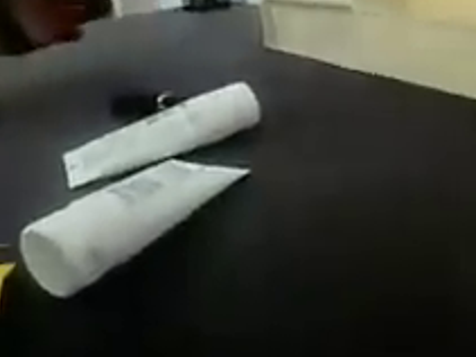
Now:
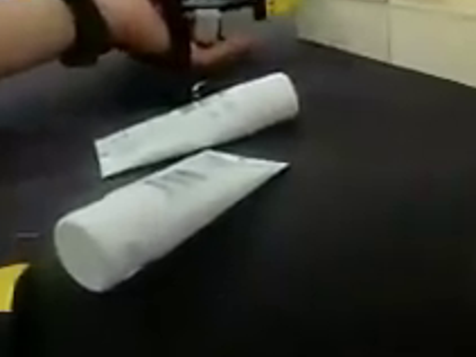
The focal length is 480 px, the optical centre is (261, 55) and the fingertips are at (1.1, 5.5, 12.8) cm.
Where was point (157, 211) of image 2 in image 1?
[118, 219]
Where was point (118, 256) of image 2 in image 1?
[81, 263]
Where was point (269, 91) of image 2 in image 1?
[231, 101]
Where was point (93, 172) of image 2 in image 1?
[62, 183]
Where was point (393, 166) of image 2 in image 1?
[355, 169]
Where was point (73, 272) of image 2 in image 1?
[38, 278]
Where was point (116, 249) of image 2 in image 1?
[79, 257]
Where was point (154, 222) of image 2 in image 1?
[116, 230]
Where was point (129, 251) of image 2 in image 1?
[92, 258]
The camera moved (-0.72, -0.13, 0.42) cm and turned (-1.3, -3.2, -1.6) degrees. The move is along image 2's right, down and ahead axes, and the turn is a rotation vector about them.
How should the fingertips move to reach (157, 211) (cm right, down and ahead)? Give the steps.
Match in image 1: (118, 219)
Lens distortion: too large to triangulate
Depth by eye ≈ 15.7 cm
Right of the camera ≈ -3.6 cm
Down from the camera ≈ 5.4 cm
From the fingertips = (right, down, depth) − fingertips = (-3.6, 5.4, 15.7) − (1.1, 5.5, 12.8) = (-4.7, -0.1, 2.9) cm
If I closed now, would that point be between the fingertips? no
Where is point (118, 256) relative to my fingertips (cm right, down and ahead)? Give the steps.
Match in image 1: (81, 263)
Lens distortion: too large to triangulate
Depth by eye ≈ 13.7 cm
Right of the camera ≈ -4.5 cm
Down from the camera ≈ 6.3 cm
From the fingertips = (right, down, depth) − fingertips = (-4.5, 6.3, 13.7) − (1.1, 5.5, 12.8) = (-5.6, 0.8, 0.9) cm
If I closed now, would that point be between the fingertips? no
